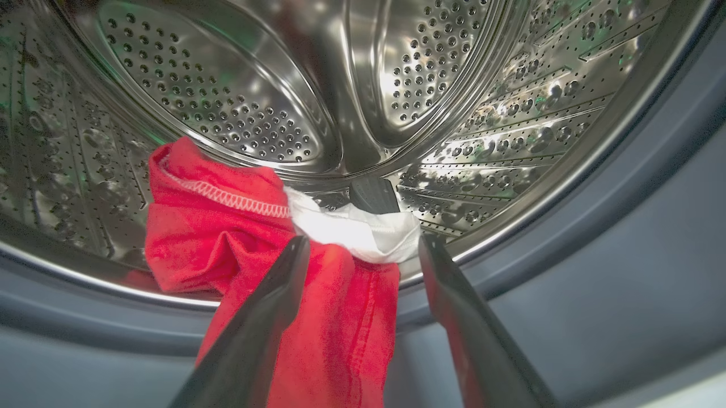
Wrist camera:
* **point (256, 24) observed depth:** 11.6 inches
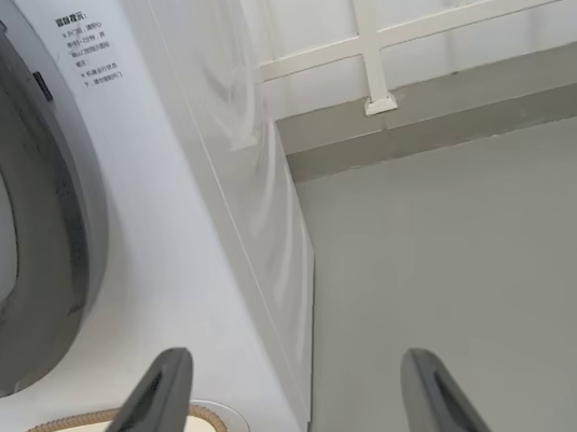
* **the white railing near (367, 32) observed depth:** 51.2 inches
